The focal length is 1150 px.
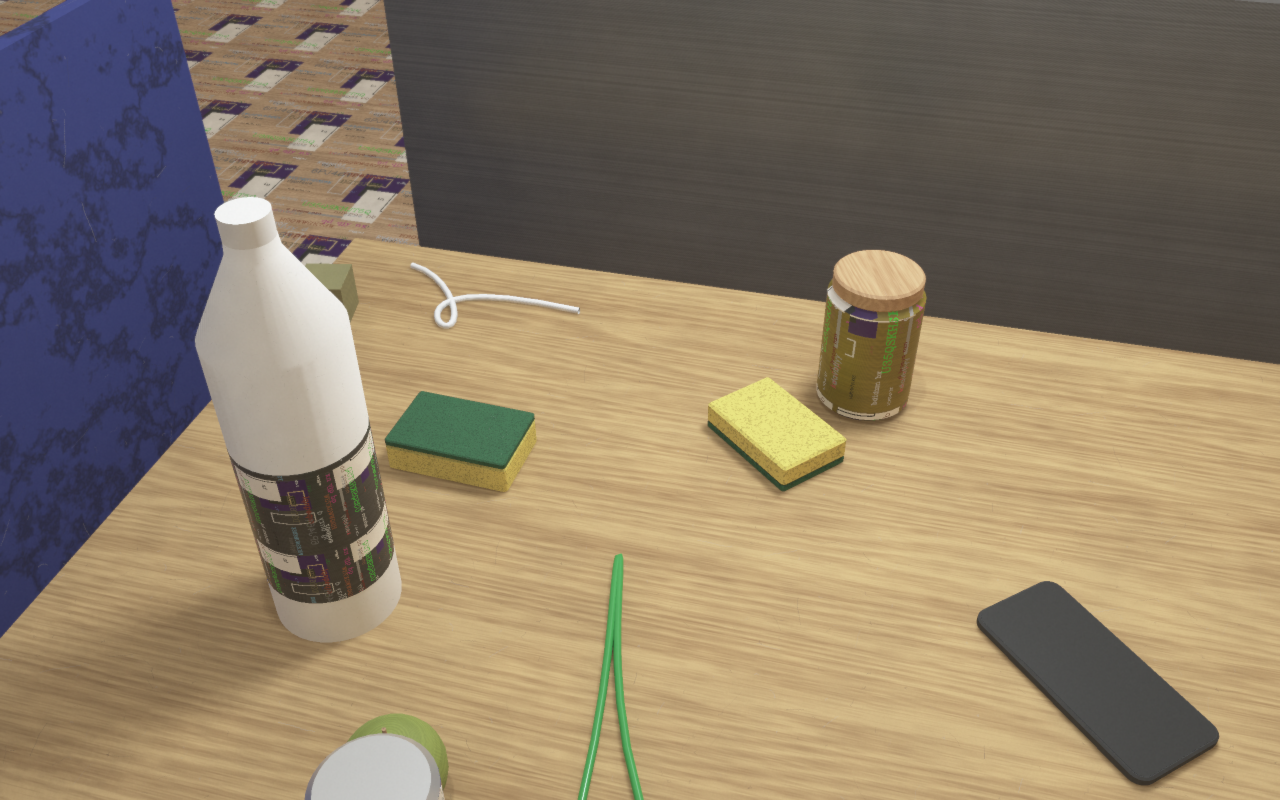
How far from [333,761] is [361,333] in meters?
0.566

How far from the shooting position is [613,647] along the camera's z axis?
30.61 inches

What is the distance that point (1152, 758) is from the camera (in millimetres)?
702

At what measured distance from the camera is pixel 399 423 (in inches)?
36.28

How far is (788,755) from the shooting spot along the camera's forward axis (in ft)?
2.346

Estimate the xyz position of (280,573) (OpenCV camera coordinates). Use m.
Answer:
(-0.236, 0.114, 0.751)

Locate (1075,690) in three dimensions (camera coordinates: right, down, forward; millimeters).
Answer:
(282, 188, 742)

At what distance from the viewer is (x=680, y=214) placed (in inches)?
50.41

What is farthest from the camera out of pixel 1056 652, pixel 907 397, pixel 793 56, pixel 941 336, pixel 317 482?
pixel 793 56

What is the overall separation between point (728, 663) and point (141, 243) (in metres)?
0.727

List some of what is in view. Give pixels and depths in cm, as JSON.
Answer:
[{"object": "sponge", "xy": [462, 440], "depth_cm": 90.5}, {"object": "phone", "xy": [1098, 682], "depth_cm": 74.7}]

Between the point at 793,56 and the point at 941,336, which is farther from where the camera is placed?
the point at 793,56

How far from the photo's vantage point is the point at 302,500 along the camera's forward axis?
0.704 m

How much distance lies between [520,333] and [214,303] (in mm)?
446

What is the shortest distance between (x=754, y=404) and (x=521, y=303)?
0.923 feet

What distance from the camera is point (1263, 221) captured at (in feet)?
3.665

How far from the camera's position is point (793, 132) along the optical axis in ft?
3.891

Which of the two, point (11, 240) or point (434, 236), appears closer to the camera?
point (11, 240)
